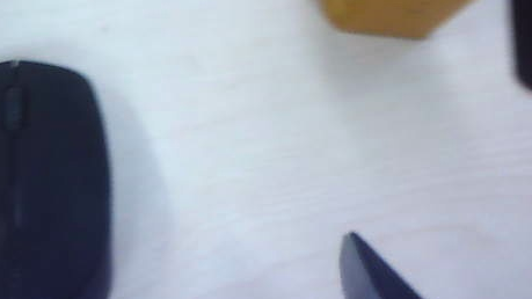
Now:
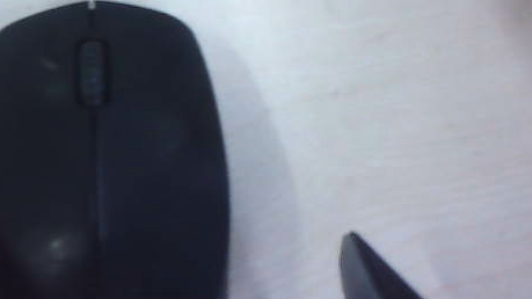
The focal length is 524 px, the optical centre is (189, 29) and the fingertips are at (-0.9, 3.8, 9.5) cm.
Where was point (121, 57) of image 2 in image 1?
[35, 98]
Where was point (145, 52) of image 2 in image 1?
[53, 94]
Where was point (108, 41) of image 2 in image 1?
[28, 87]
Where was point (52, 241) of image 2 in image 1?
out of view
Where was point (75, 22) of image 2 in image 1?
[3, 74]
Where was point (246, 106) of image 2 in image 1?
[131, 137]
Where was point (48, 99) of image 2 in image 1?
out of view
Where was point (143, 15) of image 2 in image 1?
[53, 70]
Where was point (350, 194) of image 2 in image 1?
[207, 198]
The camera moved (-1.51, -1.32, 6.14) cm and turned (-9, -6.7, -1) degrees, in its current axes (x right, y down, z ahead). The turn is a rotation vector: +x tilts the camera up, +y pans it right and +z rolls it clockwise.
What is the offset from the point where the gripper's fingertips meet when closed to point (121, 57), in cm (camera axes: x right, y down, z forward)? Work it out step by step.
Match in image 1: (35, 98)
Lens distortion: small
With the camera's turn undone = (35, 98) rotated by (9, 6.7, 1) degrees = (100, 12)
Shift in y = 12 - 57 = -45 px
Pixels from centre = 12 - 29 = -17 px
Depth = (focal length · move down - pixels from centre · move ahead) / shift = (524 · (-1.32) - (-17) · 6.14) / (-45) = (-691.68 - (-104.38)) / (-45) = -587.3 / (-45) = 13.1 cm
Right of the camera = (x - centre x) · depth / focal length = (121 - 189) · 13.1 / 524 = -1.7 cm
Down from the camera = (y - centre y) · depth / focal length = (57 - 29) · 13.1 / 524 = 0.7 cm
From the fingertips = (right, down, depth) - fingertips = (-1.7, 0.7, 13.1) - (-0.9, 3.8, 9.5) = (-0.8, -3.1, 3.6) cm
Would closing now pinch that exact spot? no
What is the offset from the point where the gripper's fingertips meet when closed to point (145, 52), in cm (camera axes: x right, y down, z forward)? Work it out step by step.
Match in image 1: (53, 94)
Lens distortion: small
With the camera's turn undone = (53, 94) rotated by (9, 6.7, 1) degrees = (117, 9)
Shift in y = 9 - 52 = -43 px
Pixels from centre = 9 - 29 = -20 px
Depth = (focal length · move down - pixels from centre · move ahead) / shift = (524 · (-1.32) - (-20) · 6.14) / (-43) = (-691.68 - (-122.8)) / (-43) = -568.88 / (-43) = 13.2 cm
Right of the camera = (x - centre x) · depth / focal length = (145 - 189) · 13.2 / 524 = -1.1 cm
Down from the camera = (y - centre y) · depth / focal length = (52 - 29) · 13.2 / 524 = 0.6 cm
From the fingertips = (right, down, depth) - fingertips = (-1.1, 0.6, 13.2) - (-0.9, 3.8, 9.5) = (-0.2, -3.2, 3.7) cm
Would closing now pinch that exact spot? no
